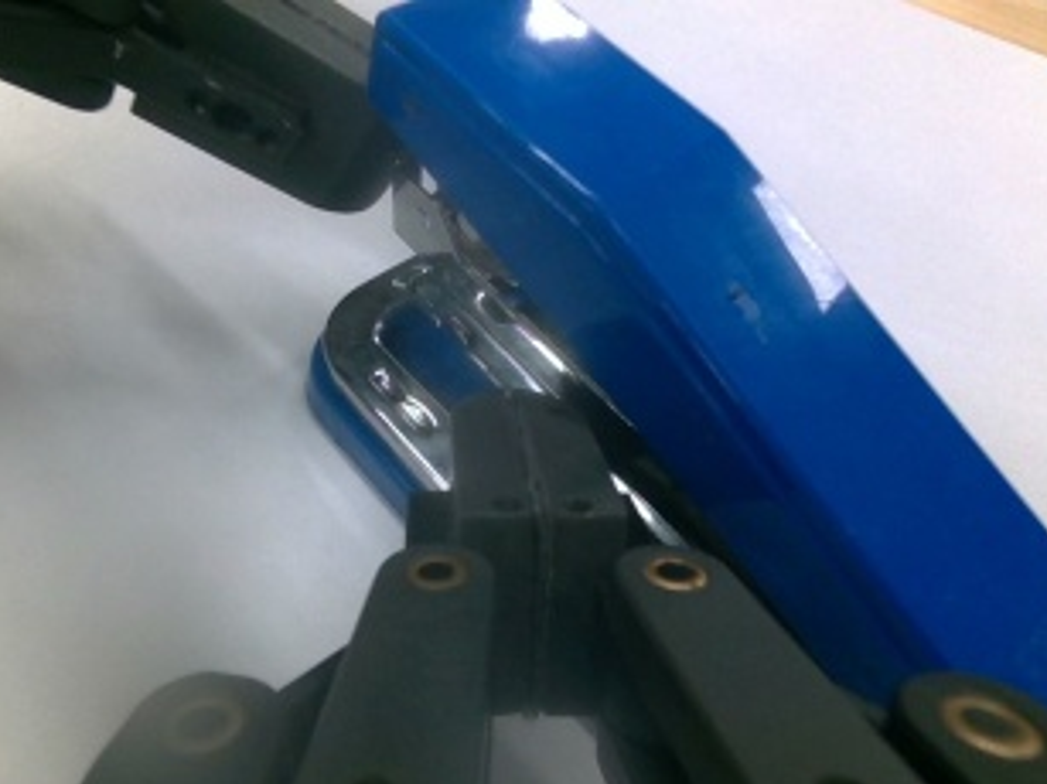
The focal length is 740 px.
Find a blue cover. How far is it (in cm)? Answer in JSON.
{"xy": [908, 567], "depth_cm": 7.2}
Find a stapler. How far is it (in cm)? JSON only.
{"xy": [741, 468], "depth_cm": 7.7}
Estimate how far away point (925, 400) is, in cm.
7.9
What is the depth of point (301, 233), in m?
0.165
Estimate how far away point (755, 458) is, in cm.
7.5
